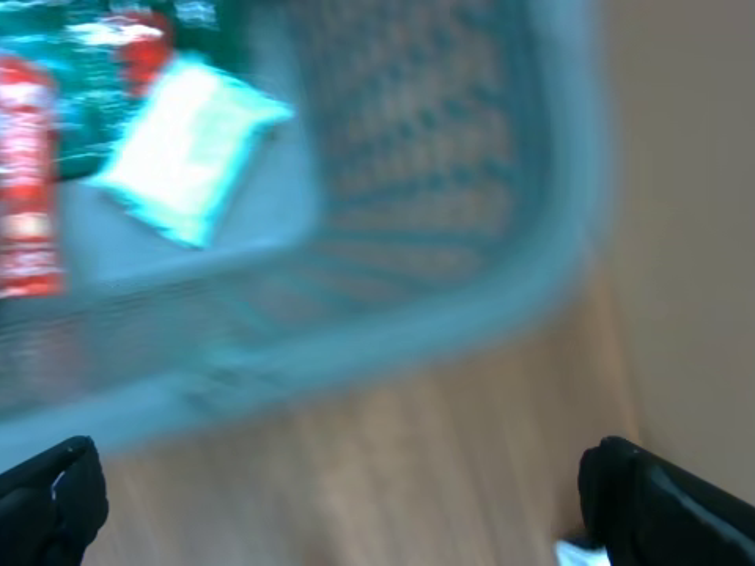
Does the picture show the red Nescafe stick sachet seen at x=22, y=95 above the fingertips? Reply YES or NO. YES
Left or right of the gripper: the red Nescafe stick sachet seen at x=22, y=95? left
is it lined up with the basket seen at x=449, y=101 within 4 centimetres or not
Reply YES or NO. NO
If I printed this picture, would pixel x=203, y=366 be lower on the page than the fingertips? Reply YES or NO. NO
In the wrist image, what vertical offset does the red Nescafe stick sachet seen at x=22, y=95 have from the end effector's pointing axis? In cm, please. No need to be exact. up: 4 centimetres
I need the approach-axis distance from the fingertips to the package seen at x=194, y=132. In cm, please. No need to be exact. 30 centimetres
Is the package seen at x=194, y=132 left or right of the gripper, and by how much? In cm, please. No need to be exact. left: 11 centimetres
